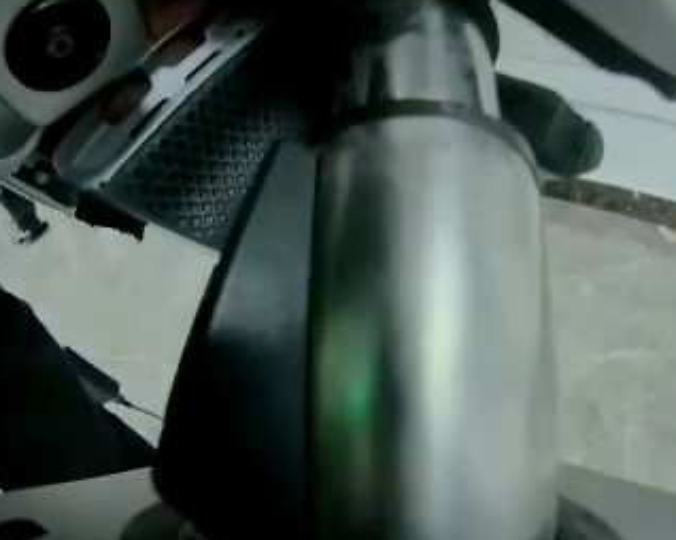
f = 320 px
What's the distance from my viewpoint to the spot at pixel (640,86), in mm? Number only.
640
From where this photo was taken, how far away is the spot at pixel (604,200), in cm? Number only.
87.3
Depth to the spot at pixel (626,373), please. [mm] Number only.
438
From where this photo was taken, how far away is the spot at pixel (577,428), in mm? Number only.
391
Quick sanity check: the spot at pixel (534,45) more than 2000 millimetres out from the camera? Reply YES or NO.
NO
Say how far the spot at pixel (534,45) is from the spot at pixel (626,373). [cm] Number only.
114.3
